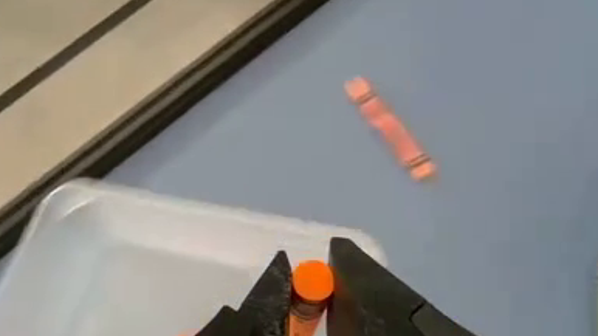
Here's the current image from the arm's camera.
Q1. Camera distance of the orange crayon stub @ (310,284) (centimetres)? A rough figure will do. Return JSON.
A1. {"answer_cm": 9}

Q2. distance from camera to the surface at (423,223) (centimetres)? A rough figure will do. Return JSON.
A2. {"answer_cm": 31}

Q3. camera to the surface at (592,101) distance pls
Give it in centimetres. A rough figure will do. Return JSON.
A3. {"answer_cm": 34}

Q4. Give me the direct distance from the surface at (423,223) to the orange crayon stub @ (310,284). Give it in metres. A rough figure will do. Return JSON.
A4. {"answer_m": 0.23}

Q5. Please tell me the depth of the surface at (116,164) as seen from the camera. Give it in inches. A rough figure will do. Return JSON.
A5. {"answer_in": 14}

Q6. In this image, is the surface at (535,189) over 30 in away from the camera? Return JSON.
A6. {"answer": false}

